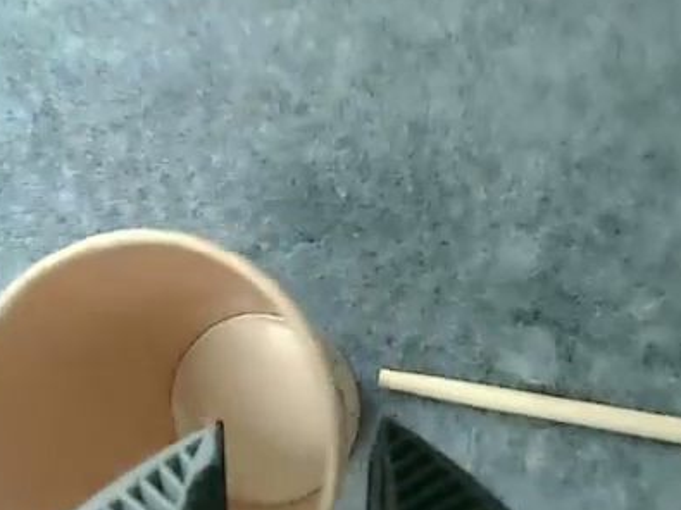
Q: How far would I have to move to get from the spot at pixel (x=671, y=414) to the spot at pixel (x=507, y=460) in a straight line, in mm? Return JSON.
A: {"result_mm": 41}
Q: From the camera, how far is the spot at pixel (x=507, y=460), in mm? Return JSON.
A: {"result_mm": 199}
Q: How far does the spot at pixel (x=38, y=99) sit from the spot at pixel (x=111, y=68), in mm? Return JSON.
A: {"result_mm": 24}
